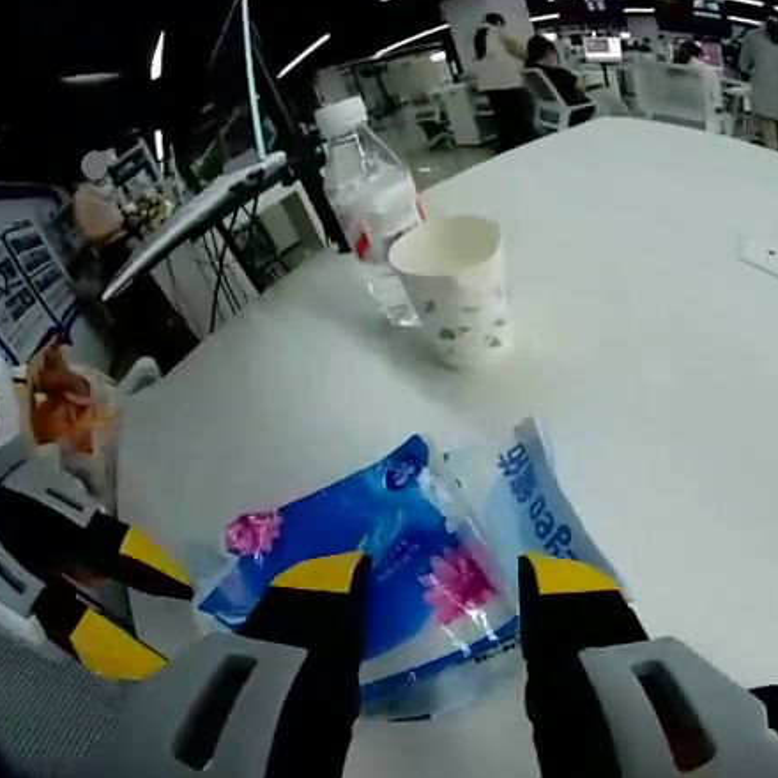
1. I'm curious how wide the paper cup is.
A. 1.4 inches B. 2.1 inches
B.
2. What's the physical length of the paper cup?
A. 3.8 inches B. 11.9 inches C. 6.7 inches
A.
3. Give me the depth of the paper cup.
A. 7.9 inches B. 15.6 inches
A.
